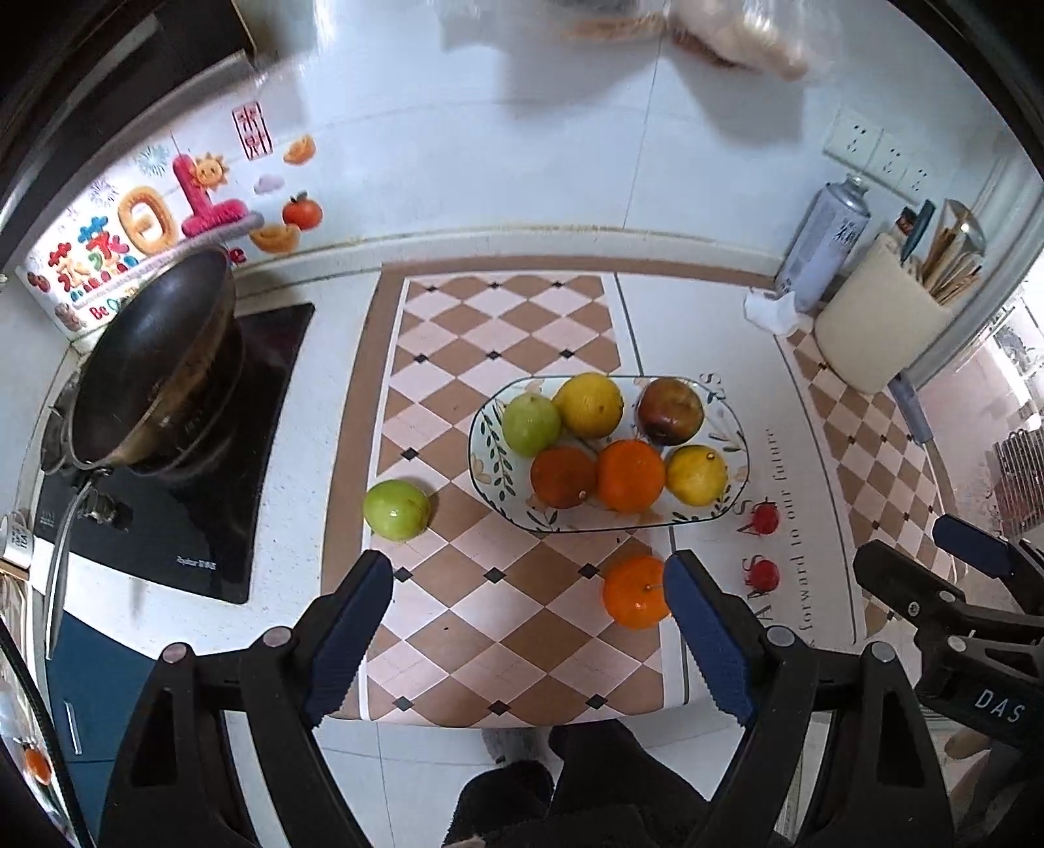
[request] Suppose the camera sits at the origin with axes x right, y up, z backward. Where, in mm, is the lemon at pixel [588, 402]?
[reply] [55, 37, -345]
